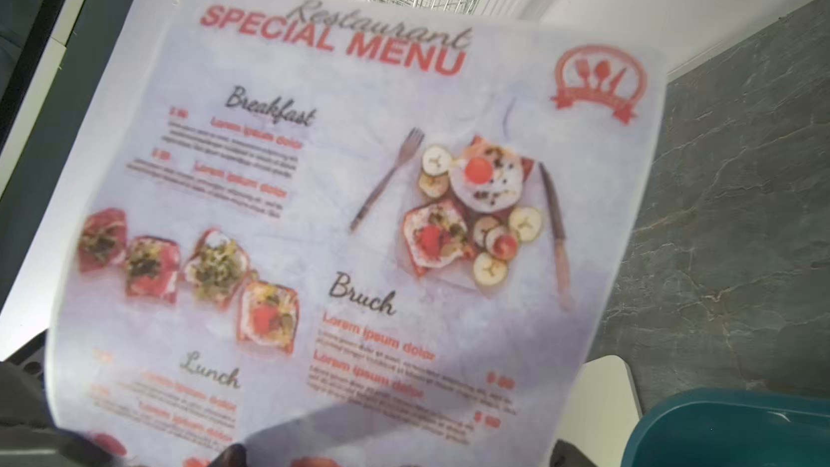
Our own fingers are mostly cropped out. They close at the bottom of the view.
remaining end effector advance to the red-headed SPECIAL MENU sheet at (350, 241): 2 cm
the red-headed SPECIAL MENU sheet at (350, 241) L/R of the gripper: Left
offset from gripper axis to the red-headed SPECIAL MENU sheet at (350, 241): Left: 1 cm, up: 5 cm
